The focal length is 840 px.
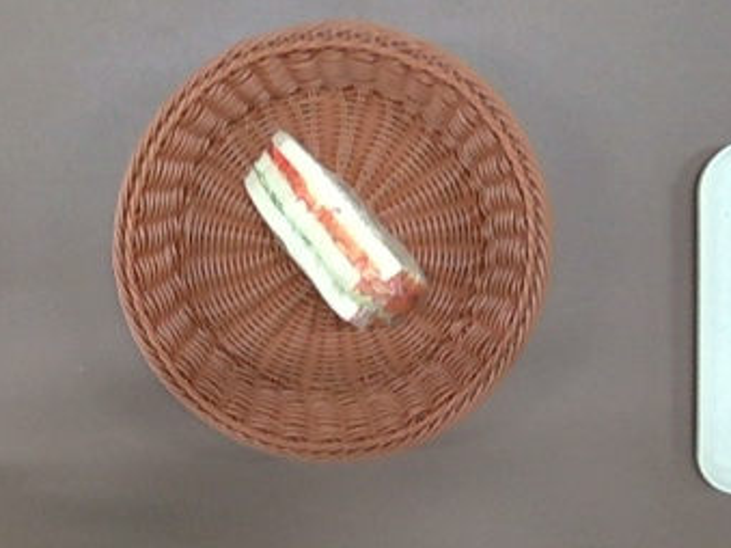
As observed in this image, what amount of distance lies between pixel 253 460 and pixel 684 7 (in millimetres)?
449

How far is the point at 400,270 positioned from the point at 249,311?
153 millimetres

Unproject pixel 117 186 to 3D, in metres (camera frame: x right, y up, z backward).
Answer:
(-0.181, 0.063, -0.605)

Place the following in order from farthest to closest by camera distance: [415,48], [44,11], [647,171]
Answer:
[647,171]
[44,11]
[415,48]

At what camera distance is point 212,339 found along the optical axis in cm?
61.0

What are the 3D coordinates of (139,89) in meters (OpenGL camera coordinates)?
(-0.162, 0.130, -0.598)

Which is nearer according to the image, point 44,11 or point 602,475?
point 44,11

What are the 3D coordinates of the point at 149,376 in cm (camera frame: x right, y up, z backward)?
(-16.5, -7.8, -62.3)

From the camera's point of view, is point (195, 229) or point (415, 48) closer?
point (415, 48)

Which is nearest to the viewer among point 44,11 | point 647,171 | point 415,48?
point 415,48

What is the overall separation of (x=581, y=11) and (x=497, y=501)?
0.364 m

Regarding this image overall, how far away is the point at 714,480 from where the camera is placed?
0.661m

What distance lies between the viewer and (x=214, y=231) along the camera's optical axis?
60.4 cm

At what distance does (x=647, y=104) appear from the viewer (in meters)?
0.625

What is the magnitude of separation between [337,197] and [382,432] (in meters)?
0.176

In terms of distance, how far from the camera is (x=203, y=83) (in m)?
0.547

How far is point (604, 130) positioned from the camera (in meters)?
0.625

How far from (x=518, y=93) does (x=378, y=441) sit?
10.44 inches

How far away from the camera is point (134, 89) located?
59.8cm

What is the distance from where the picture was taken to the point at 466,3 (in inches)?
23.90

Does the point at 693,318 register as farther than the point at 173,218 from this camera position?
Yes

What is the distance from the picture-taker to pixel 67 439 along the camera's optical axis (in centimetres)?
62.5

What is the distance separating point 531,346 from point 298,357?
0.176 m
